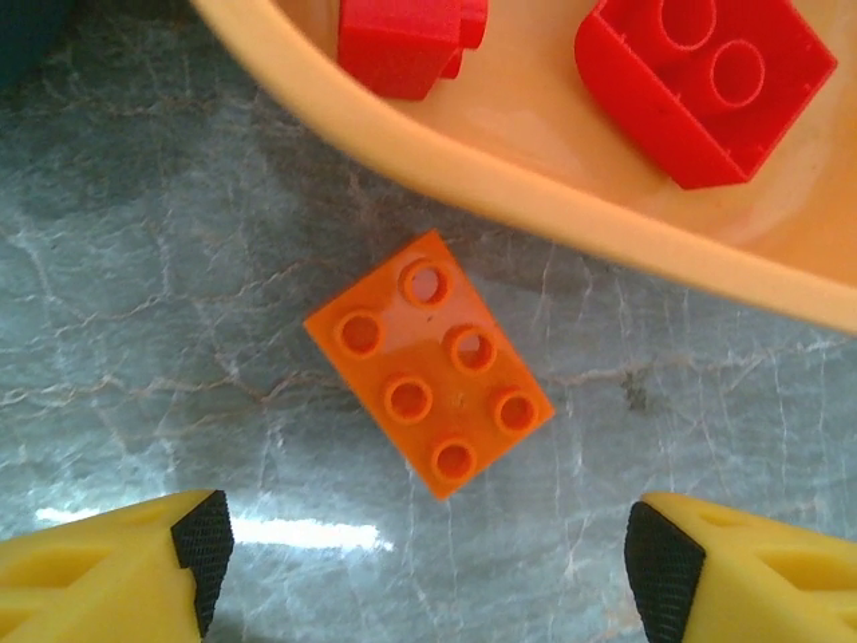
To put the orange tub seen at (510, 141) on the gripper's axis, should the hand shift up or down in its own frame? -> Up.
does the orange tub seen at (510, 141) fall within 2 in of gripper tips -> No.
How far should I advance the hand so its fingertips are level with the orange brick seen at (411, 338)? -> Roughly 0.024 m.
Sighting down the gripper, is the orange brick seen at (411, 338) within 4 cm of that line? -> Yes.
